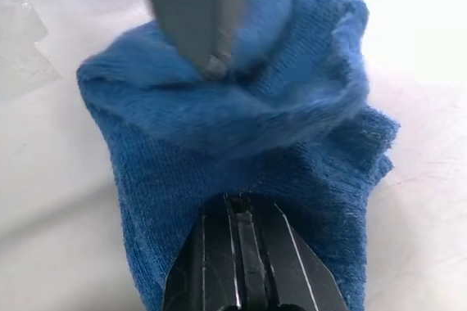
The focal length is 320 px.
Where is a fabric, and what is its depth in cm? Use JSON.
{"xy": [143, 99], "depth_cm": 9.1}
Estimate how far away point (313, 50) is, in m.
0.092
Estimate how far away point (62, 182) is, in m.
0.113
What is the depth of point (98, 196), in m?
0.110
